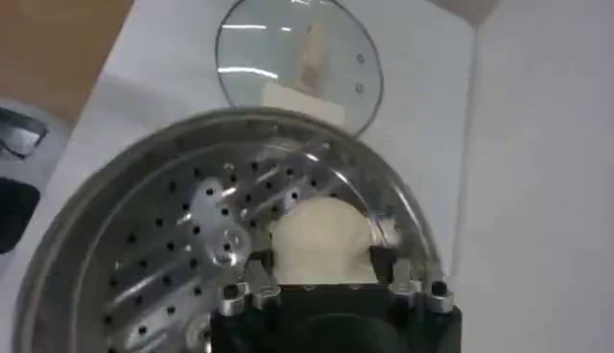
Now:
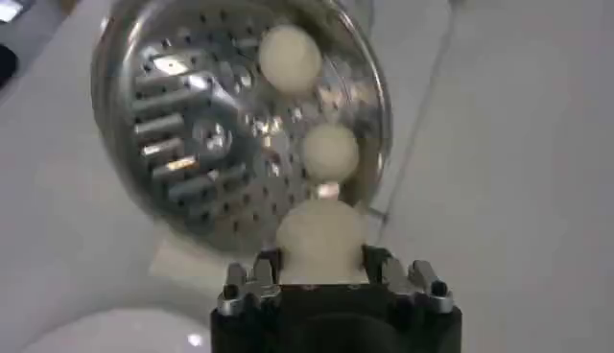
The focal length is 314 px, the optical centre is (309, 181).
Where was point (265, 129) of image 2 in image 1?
hidden
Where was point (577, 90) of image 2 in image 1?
out of view
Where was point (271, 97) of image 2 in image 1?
hidden
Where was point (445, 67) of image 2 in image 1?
[482, 102]
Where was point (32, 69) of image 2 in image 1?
[14, 263]
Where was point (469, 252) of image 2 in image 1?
out of view
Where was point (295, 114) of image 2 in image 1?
hidden
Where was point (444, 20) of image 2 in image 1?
[466, 45]
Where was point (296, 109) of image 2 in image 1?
hidden
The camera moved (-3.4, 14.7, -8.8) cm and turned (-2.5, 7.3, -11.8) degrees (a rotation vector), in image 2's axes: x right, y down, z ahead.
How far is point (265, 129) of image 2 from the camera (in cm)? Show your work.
Match in image 1: hidden, so can't triangulate
Depth by eye: about 37.1 cm
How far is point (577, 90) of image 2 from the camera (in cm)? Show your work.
Match in image 1: out of view, so can't triangulate
Depth by eye: about 42.6 cm
